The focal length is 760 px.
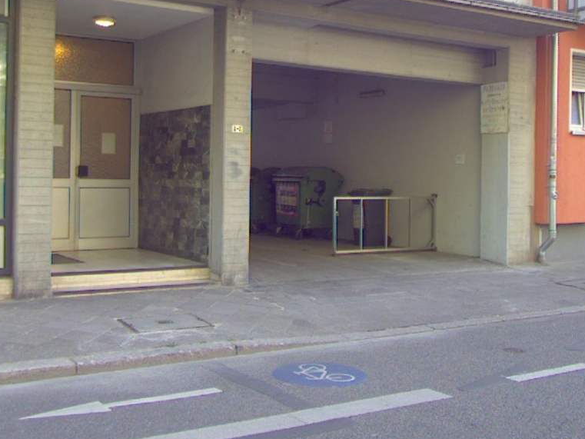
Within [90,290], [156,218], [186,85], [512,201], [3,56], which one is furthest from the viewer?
[512,201]

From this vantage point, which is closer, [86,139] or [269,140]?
[86,139]

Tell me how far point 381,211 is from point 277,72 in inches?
170

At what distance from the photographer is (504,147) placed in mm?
12434

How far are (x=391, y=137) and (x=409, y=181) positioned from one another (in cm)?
94

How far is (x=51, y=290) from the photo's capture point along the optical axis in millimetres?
8285

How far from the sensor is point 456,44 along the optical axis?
12480 mm

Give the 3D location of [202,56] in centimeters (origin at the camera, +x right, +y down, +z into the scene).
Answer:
(-117, -201, 955)

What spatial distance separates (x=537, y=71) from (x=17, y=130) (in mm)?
8524

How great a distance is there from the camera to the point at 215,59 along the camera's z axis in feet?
30.9

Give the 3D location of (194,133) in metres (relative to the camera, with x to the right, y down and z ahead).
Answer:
(-1.28, -1.07, 9.71)

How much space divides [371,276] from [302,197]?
5.25 m

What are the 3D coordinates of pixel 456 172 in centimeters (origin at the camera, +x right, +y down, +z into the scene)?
(280, -80, 1344)

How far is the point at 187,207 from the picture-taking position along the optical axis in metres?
9.98

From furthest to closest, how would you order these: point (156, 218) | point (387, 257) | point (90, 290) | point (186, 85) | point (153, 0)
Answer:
point (387, 257)
point (156, 218)
point (186, 85)
point (153, 0)
point (90, 290)

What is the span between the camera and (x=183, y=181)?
995cm

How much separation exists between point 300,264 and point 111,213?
290cm

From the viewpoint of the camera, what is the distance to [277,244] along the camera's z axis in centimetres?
1308

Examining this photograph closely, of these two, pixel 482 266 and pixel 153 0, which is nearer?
pixel 153 0

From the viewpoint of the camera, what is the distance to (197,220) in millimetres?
9766

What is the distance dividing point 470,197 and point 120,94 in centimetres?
612

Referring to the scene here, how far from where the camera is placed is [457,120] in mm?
13353

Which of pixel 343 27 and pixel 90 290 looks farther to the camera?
pixel 343 27
